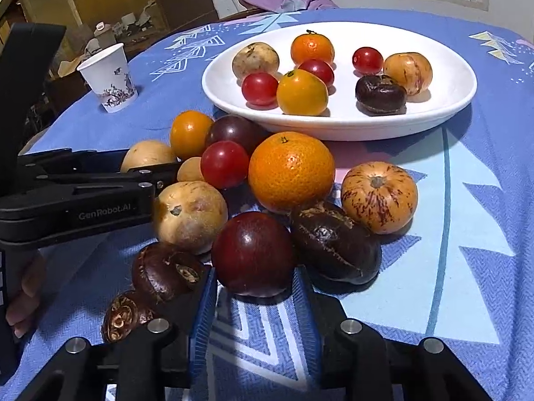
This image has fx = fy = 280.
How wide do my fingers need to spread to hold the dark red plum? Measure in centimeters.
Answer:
Roughly 3.6cm
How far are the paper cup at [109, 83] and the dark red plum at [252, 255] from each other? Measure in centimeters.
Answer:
Roughly 33.5cm
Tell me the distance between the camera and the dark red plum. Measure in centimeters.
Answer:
Roughly 10.9cm
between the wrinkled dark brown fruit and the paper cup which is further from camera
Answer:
The paper cup
